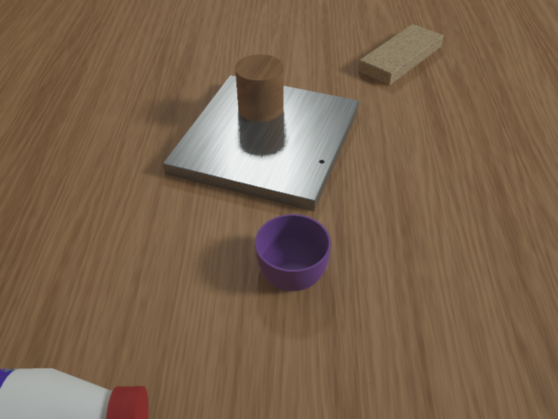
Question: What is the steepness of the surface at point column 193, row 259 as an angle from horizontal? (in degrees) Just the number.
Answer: 0

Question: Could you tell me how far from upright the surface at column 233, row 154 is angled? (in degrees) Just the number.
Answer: 90

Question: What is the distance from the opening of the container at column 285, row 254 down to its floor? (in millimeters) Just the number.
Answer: 20

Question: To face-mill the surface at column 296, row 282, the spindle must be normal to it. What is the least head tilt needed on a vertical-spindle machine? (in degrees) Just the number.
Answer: 84

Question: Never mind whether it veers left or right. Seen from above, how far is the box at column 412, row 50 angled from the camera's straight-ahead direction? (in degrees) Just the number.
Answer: 42

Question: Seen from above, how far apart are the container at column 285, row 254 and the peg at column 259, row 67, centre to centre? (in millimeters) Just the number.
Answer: 162

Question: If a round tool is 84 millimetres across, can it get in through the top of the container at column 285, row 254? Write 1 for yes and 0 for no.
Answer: 0

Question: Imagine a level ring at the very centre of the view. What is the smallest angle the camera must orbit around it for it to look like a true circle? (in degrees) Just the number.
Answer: 44

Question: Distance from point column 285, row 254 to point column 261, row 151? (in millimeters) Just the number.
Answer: 99

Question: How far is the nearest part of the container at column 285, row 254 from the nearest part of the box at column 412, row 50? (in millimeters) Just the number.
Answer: 206

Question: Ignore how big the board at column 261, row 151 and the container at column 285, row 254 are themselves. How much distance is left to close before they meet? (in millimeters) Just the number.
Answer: 29

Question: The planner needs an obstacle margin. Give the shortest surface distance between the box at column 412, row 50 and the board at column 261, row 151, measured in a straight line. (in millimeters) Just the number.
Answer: 50

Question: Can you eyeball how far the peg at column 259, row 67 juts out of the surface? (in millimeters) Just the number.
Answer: 39

